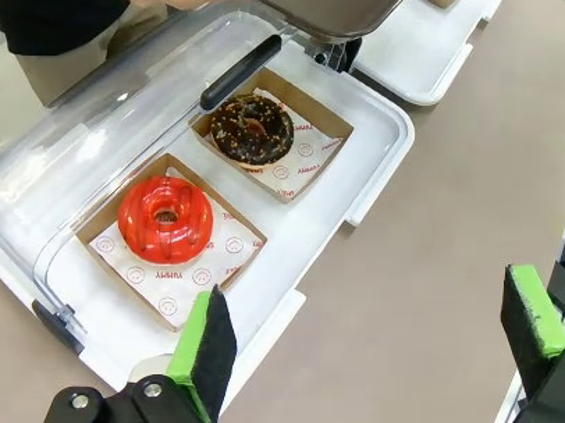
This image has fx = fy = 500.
If a tape measure were stretched from the chocolate donut at pixel [252, 130] to the red-glazed donut at pixel [164, 216], which way would it unroll in the image, left or right? Answer in JSON.
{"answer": "left"}
To carry the chocolate donut at pixel [252, 130] over to the red-glazed donut at pixel [164, 216], should the arm head toward the left side of the frame? Answer in JSON.
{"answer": "yes"}
What sign is the white paper liner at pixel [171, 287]'s horizontal offset from centre if rightward counts as positive, negative or positive? Answer in JSON.
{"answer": "negative"}
Taking the top-left corner as the origin, which would have the minimum y pixel coordinate, the chocolate donut at pixel [252, 130] or the white paper liner? Answer in JSON.
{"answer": "the chocolate donut"}
